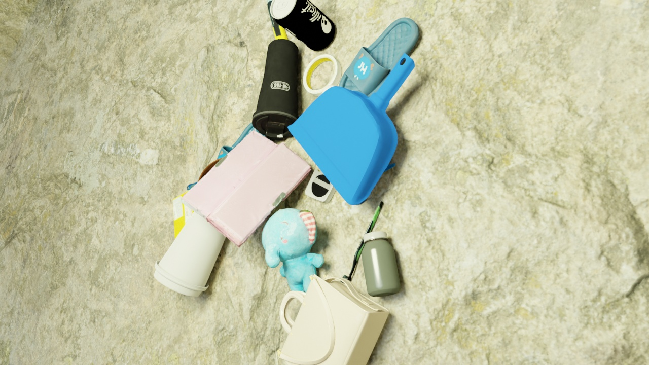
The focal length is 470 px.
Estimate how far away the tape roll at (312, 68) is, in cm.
104.2
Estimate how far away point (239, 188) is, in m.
0.94
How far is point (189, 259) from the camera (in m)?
1.01
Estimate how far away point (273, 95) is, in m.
1.01
